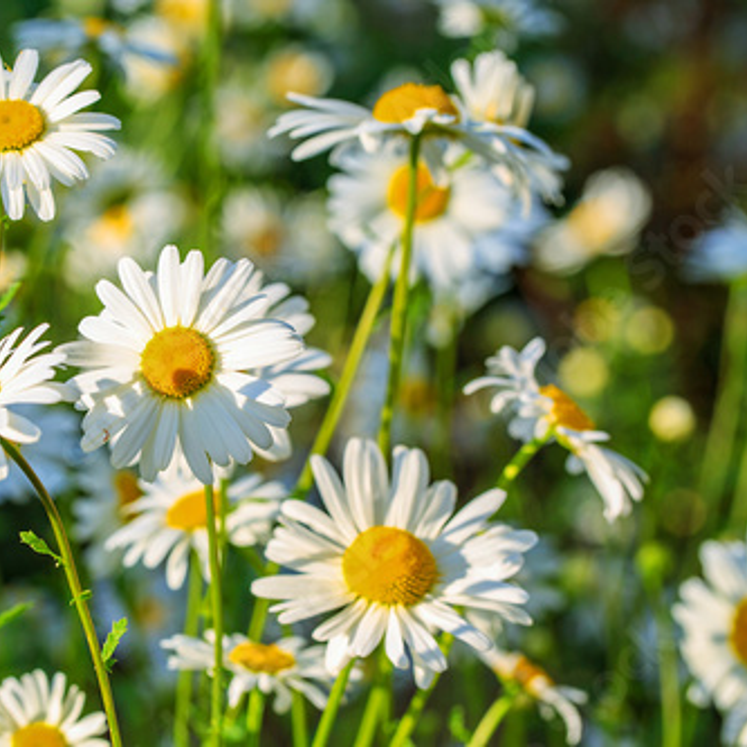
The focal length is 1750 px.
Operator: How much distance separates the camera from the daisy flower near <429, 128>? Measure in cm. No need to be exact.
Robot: Estimated at 34 centimeters.
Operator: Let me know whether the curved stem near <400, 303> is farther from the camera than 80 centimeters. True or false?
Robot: false
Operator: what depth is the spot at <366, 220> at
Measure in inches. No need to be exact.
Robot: The depth is 17 inches.
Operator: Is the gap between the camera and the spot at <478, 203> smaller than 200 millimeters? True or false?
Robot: false
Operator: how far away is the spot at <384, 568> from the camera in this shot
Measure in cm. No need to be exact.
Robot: It's 30 centimeters away.
